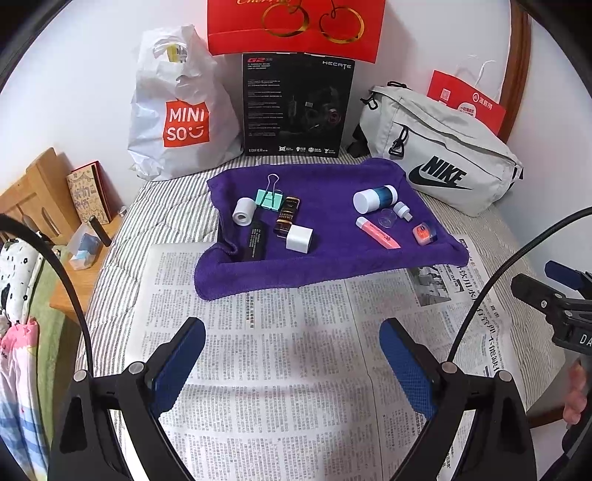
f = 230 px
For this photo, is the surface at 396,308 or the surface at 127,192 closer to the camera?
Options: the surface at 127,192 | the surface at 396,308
the surface at 396,308
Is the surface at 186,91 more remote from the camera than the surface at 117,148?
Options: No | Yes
No
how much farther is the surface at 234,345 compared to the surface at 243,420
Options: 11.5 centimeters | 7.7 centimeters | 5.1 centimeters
5.1 centimeters
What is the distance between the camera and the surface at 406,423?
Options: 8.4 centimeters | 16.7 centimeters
16.7 centimeters
